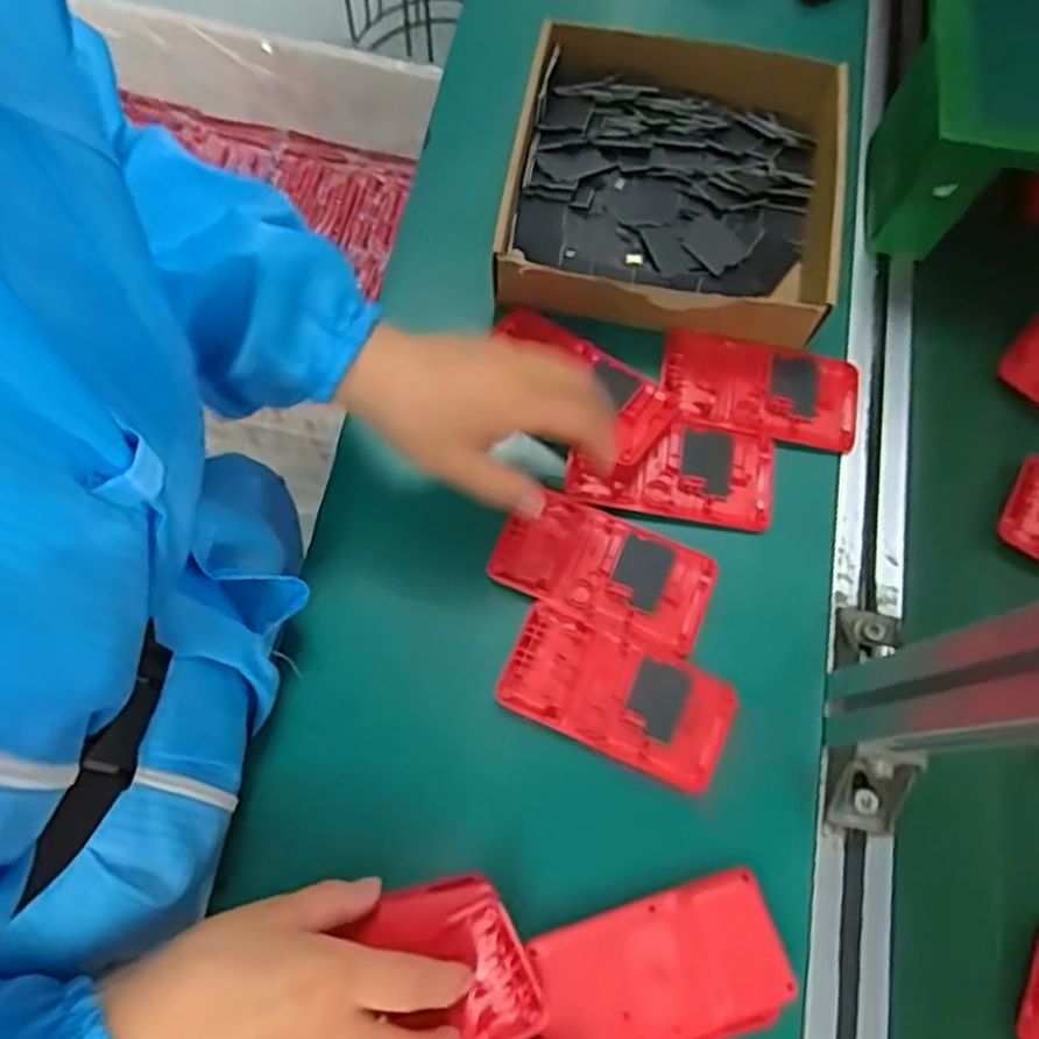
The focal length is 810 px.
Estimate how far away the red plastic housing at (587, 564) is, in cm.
45.2
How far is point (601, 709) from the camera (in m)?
0.42
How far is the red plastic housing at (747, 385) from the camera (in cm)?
49.0
